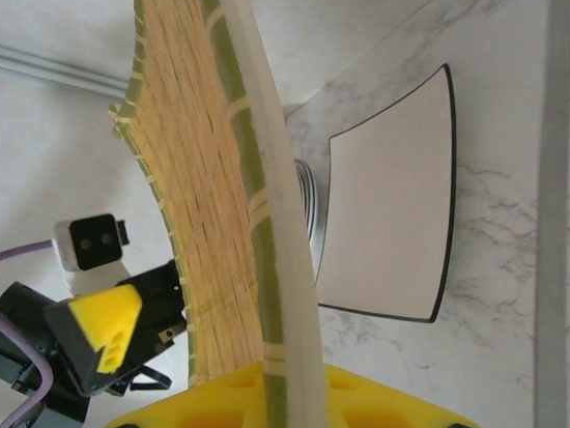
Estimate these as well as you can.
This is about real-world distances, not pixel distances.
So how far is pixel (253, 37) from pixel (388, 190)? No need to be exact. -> 15 inches
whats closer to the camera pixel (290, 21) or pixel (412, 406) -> Pixel (412, 406)
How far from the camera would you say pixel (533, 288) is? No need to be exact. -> 10 inches
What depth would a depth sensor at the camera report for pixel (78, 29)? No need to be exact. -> 22 inches
